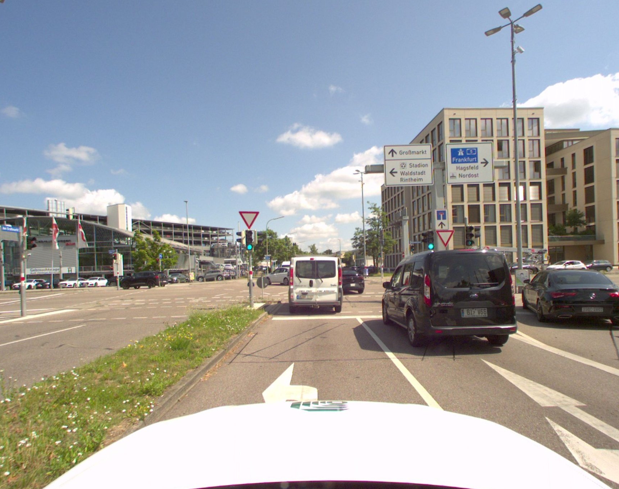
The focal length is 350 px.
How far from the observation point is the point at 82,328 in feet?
32.5

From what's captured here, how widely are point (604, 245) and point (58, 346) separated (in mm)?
77537

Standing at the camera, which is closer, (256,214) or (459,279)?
(459,279)

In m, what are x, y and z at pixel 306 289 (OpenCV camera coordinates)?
(-0.09, 1.48, 11.31)

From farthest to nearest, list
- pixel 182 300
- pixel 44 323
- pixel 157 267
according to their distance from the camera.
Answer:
pixel 157 267 → pixel 182 300 → pixel 44 323

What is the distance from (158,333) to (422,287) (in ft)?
18.3

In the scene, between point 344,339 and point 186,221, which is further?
point 186,221

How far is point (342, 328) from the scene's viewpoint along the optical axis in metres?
8.62

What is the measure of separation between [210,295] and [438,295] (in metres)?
17.7

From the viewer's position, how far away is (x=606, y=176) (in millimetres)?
60230

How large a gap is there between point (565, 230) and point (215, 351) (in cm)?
7260

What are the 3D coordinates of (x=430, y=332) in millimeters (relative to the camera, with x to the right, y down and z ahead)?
(2048, 1477, 5791)

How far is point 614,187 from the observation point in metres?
58.7

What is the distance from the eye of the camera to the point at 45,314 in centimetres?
1394

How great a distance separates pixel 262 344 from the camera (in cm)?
696

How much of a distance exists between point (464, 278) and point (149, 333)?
7.37 m

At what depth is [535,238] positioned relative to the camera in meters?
57.5

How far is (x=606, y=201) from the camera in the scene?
59914 mm

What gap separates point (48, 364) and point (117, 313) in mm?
8509

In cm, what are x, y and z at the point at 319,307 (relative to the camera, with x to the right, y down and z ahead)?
(33, 203, 1124)

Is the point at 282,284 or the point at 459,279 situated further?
the point at 282,284

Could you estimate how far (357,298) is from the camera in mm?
17122

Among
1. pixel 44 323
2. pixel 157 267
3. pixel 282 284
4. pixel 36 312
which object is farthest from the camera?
pixel 157 267
